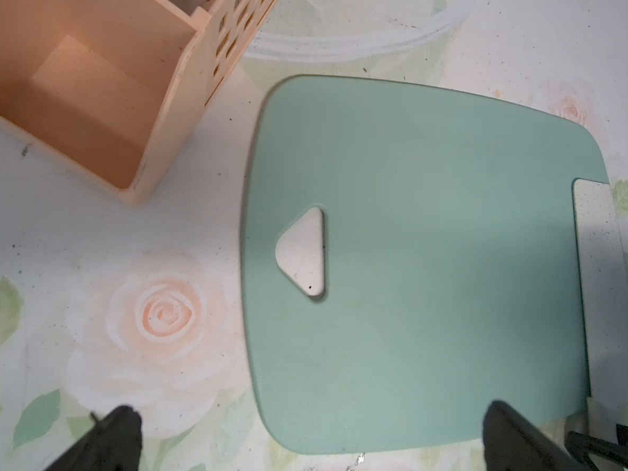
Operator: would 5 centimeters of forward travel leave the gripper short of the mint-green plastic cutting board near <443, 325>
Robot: Yes
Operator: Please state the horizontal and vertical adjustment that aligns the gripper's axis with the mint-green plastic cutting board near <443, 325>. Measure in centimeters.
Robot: Right: 9.5 centimeters, down: 10.8 centimeters
